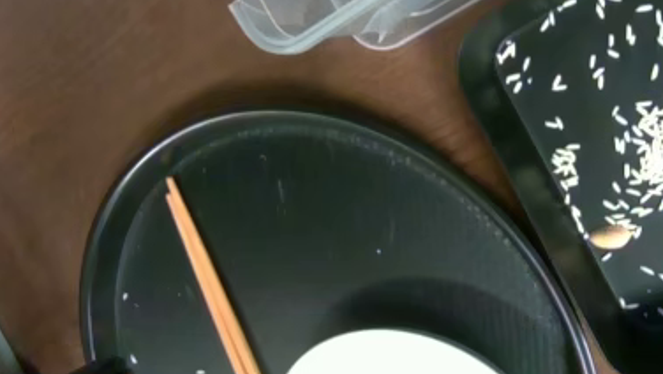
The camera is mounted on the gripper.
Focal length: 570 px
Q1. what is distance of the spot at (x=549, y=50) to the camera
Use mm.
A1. About 267 millimetres.

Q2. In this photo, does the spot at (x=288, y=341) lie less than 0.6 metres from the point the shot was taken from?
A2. Yes.

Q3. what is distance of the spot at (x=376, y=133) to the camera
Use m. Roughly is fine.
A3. About 0.31 metres.

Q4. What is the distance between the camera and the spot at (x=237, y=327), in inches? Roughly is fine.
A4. About 16 inches.

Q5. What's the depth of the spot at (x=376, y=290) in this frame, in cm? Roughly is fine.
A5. About 34 centimetres.

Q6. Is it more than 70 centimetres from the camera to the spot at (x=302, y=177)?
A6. No.

